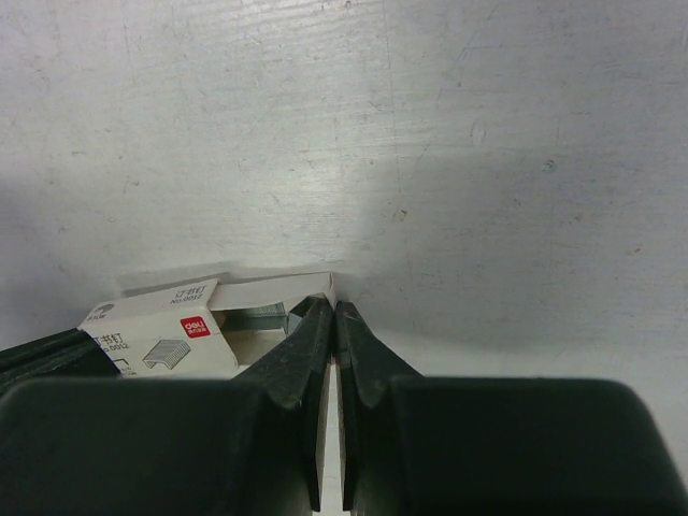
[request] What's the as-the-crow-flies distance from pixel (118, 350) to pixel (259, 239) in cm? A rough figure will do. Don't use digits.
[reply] seven centimetres
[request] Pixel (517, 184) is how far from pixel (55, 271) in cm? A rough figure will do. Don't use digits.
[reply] eighteen centimetres
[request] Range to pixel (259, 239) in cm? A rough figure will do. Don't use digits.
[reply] fourteen centimetres
